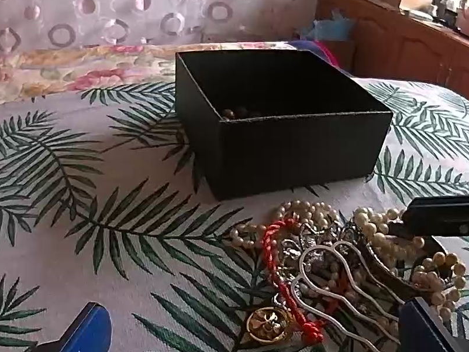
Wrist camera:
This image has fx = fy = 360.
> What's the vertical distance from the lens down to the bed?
14.9 centimetres
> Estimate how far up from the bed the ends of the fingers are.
3.8 centimetres
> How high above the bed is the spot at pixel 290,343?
0.0 centimetres
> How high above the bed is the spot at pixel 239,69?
4.1 centimetres
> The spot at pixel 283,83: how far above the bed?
2.8 centimetres
